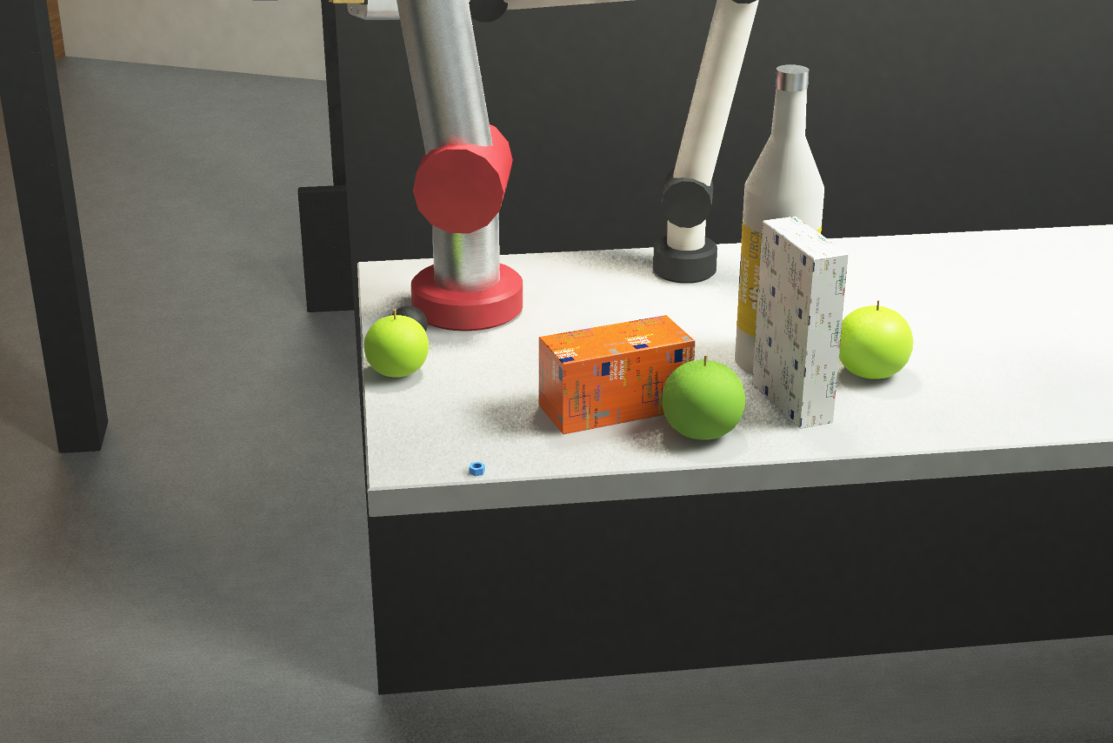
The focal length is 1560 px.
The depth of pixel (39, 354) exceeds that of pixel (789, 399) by 2.04 metres.
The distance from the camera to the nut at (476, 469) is 1.37 metres.
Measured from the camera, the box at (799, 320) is 1.42 metres away.
